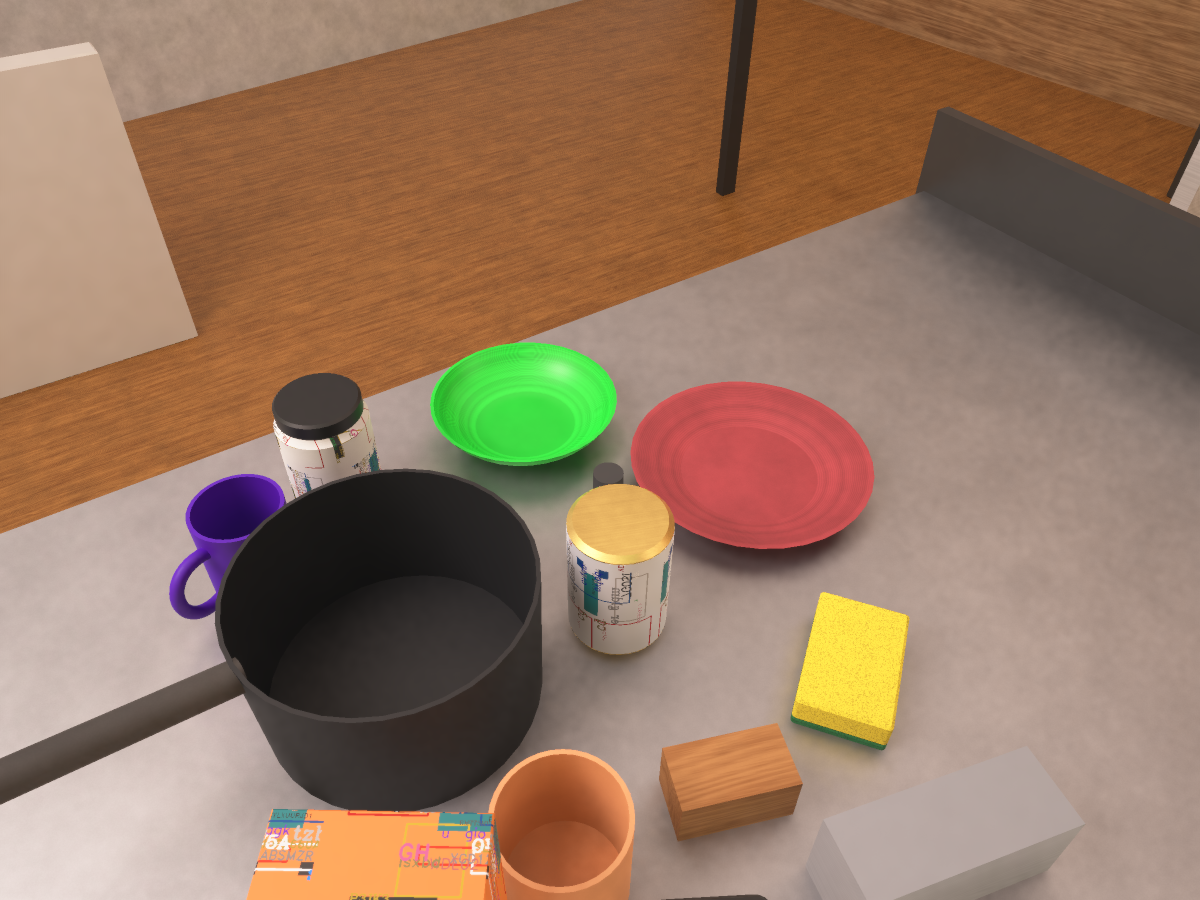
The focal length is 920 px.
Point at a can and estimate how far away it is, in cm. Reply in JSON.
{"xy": [618, 567], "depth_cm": 60.2}
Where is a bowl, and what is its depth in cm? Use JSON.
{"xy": [523, 403], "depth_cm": 87.5}
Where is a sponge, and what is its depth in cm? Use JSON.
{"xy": [852, 671], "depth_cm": 63.2}
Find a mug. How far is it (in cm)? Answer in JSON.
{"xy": [564, 828], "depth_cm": 57.5}
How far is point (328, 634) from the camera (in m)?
0.679
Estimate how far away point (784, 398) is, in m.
0.862
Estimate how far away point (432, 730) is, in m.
0.528
